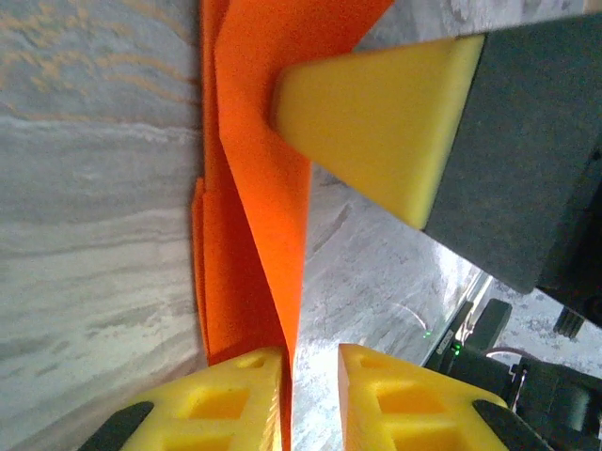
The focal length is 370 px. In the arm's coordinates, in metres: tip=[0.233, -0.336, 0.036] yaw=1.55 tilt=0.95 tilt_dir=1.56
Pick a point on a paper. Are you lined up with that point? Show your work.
Paper: pixel (254, 141)
Going straight down, the gripper lands at: (263, 339)
Gap right in the image ≈ 0.005 m, after correcting for the viewing angle (in raw pixels, the point is left of the landing spot)
Gap up in the image ≈ 0.053 m
Image right, in the arm's axes = (cos(yaw), sin(yaw)) = (cos(1.55), sin(1.55)) = (0.021, 1.000)
Image up, in the arm's axes = (-sin(yaw), cos(yaw)) = (-1.000, 0.021)
Move = gap right × image right + gap up × image up = 0.005 × (0.021, 1.000) + 0.053 × (-1.000, 0.021) = (-0.053, 0.006) m
New position = tip + move = (0.233, -0.336) + (-0.053, 0.006) = (0.180, -0.330) m
Length of the move = √((-0.053)² + 0.006²) = 0.053 m
Lined up (within 0.02 m)? 0.053 ≥ 0.02, so no
